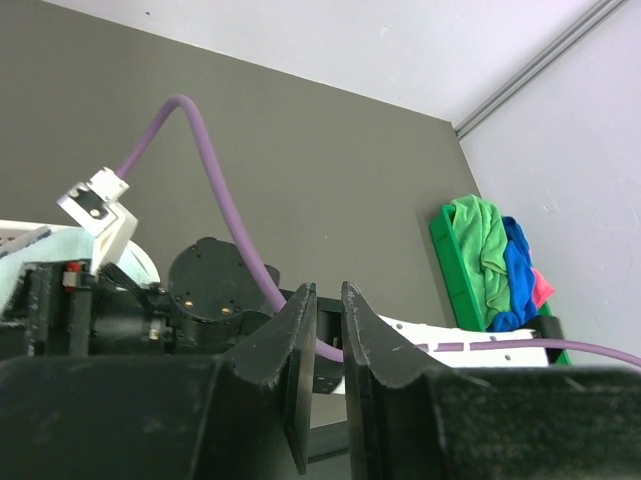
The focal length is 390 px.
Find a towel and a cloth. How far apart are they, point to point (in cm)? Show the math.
Towel: at (67, 244), depth ≈ 39.0 cm
Cloth: at (477, 224), depth ≈ 83.2 cm
Offset across the image ≈ 58.5 cm
Depth offset = 83.2 - 39.0 = 44.2 cm
Distance = √(offset across the image² + depth offset²) = √(58.5² + 44.2²) = 73.3 cm
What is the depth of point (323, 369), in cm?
29.8
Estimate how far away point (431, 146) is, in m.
1.027
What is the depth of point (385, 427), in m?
0.054
